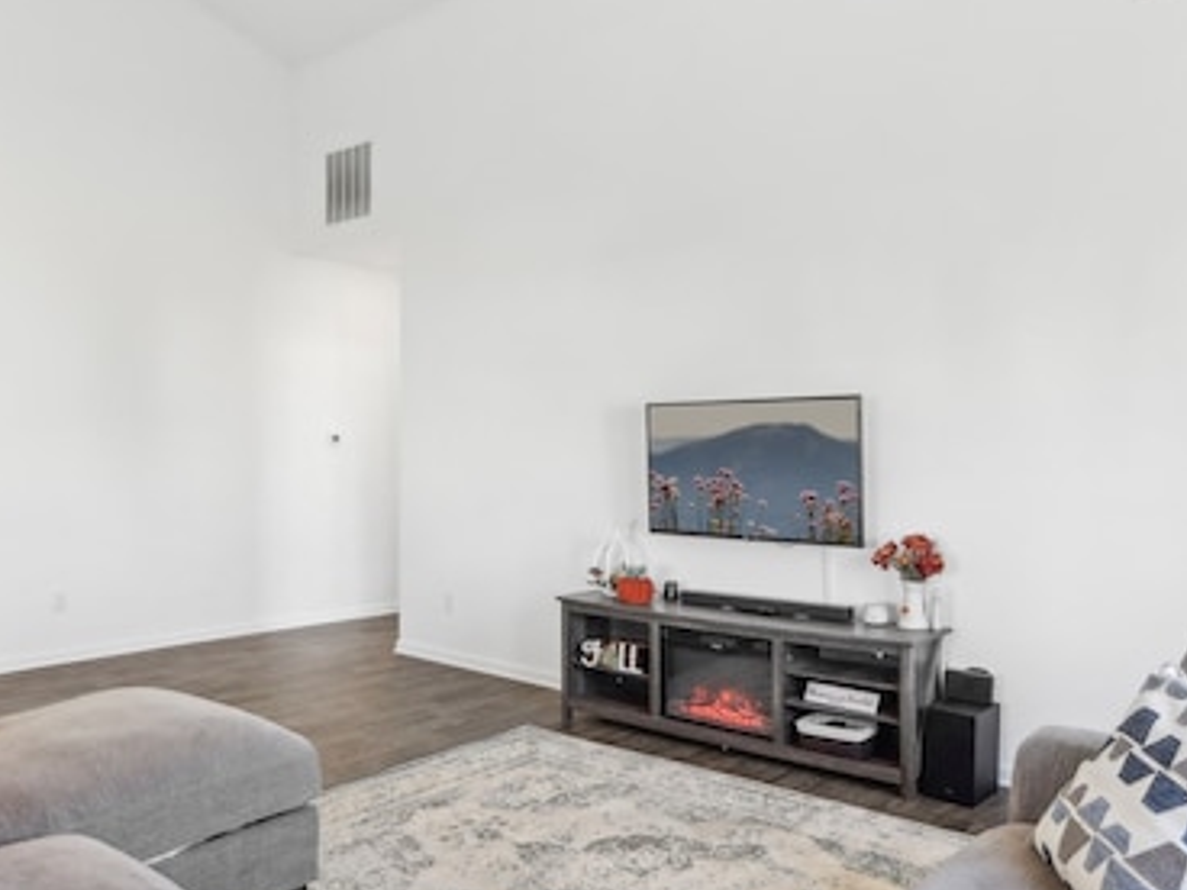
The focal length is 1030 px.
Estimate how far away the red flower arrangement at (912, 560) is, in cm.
384.6
